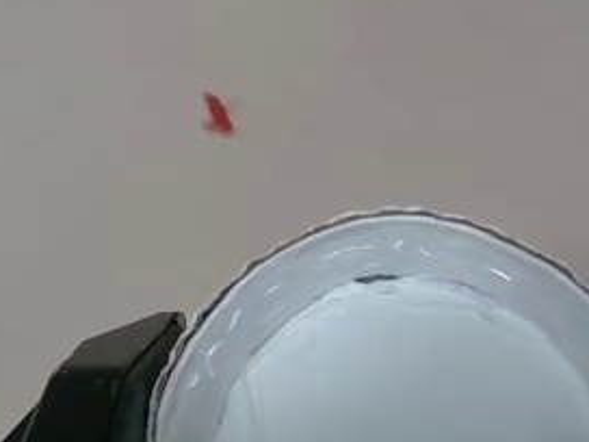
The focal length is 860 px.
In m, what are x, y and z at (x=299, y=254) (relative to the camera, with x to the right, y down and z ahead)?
(0.001, 0.003, 0.083)

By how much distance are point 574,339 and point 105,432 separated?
43mm

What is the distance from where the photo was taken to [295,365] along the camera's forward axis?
8.1 centimetres

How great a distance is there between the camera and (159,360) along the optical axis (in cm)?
8.7

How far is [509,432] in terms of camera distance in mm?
76

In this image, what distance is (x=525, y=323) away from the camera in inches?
3.17

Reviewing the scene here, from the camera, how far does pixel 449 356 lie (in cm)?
8.0

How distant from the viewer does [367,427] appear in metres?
0.078

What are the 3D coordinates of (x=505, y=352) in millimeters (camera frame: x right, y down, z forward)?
(20, 13, 80)

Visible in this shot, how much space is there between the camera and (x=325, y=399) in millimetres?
79

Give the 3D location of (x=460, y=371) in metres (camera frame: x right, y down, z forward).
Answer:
(0.016, 0.014, 0.080)

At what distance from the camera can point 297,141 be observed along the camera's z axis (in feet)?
0.703

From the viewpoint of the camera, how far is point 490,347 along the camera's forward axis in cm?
8.0

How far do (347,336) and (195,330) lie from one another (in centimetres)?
1.5
